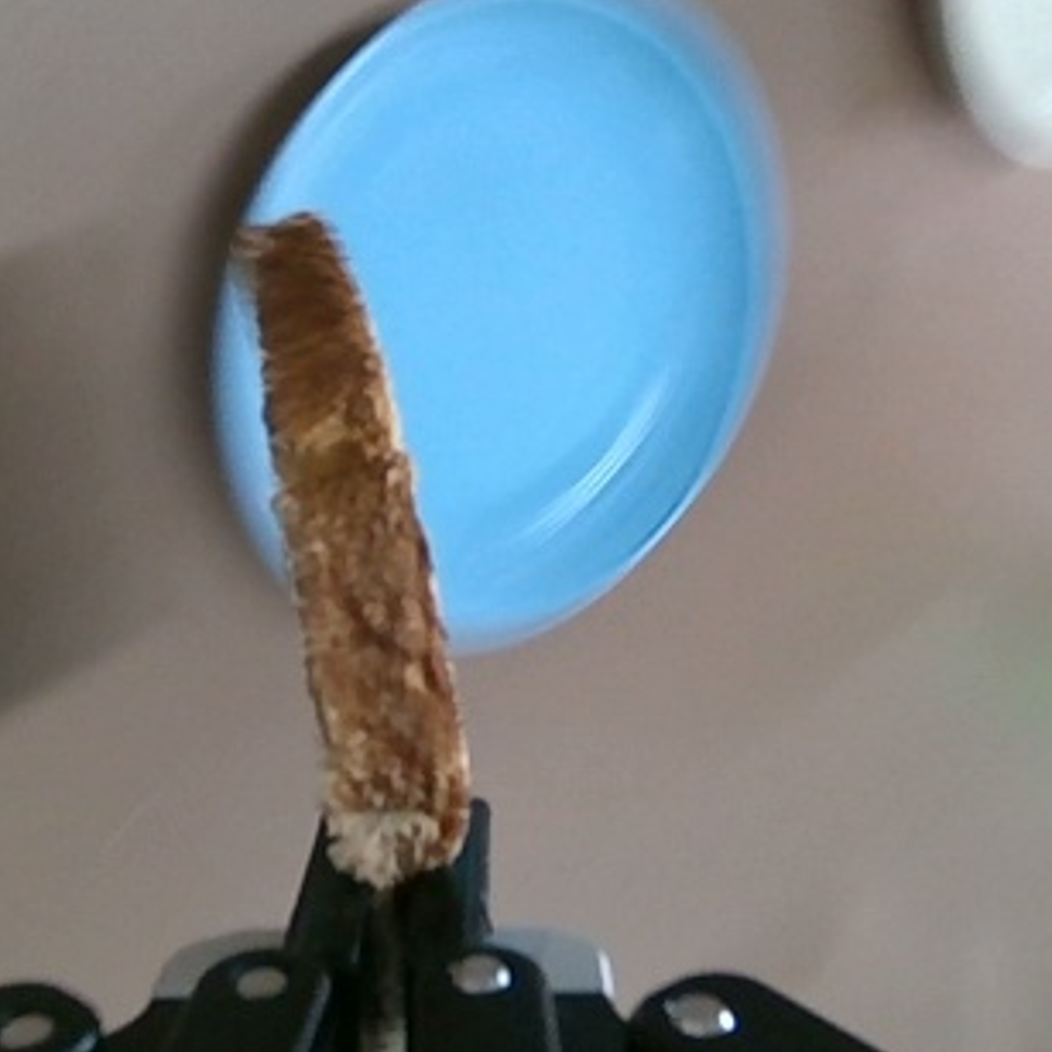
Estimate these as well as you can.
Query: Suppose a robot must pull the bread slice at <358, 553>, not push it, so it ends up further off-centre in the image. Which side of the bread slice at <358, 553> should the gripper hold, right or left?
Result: left
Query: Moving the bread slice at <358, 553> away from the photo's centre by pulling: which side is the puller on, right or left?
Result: left
